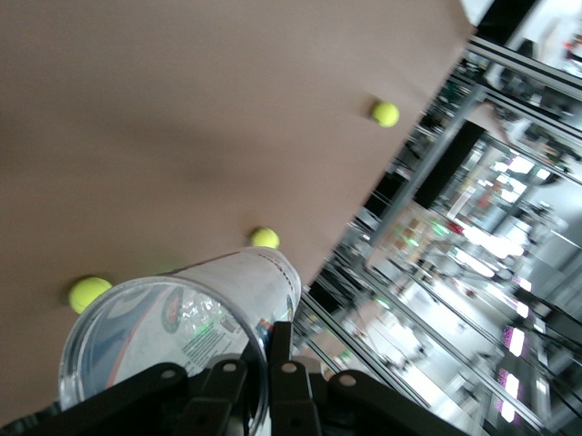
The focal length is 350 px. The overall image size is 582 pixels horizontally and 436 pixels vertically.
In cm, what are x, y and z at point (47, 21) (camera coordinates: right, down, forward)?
(-25.5, -20.8, 36.3)

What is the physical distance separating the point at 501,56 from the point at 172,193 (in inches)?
44.98

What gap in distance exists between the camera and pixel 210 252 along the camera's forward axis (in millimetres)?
854

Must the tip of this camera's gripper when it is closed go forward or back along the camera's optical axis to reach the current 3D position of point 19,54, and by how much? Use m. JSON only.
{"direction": "forward", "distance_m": 0.199}

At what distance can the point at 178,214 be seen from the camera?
68.7 cm

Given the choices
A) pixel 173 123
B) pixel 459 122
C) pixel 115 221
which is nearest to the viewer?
pixel 173 123

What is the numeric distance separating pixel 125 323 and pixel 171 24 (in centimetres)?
42.1

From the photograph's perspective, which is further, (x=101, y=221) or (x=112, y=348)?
(x=101, y=221)

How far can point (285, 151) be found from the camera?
2.689 feet

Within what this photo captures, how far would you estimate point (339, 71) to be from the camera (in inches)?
30.54

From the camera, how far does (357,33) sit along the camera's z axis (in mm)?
737

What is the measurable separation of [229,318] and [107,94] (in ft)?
1.27

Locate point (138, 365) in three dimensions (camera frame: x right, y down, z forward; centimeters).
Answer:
(-8.0, 7.4, 17.9)

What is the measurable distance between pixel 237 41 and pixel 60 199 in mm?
350

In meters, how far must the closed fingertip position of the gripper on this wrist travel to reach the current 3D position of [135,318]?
0.08

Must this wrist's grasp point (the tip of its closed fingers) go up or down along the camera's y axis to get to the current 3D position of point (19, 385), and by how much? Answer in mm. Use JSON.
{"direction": "down", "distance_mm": 247}

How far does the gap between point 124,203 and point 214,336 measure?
0.44 metres

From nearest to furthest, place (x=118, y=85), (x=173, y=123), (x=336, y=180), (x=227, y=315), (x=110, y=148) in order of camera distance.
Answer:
(x=227, y=315) → (x=118, y=85) → (x=110, y=148) → (x=173, y=123) → (x=336, y=180)

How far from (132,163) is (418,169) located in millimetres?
1653

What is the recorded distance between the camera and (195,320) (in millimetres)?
211

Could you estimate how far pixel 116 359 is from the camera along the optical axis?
17.0 cm

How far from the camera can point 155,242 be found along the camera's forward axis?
688mm

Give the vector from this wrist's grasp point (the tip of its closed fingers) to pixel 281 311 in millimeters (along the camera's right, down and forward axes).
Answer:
(4, -16, 20)

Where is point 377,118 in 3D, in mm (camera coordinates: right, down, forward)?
(235, -289, 983)

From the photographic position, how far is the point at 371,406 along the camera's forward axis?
0.10 m

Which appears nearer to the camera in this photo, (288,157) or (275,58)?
(275,58)

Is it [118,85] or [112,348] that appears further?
[118,85]
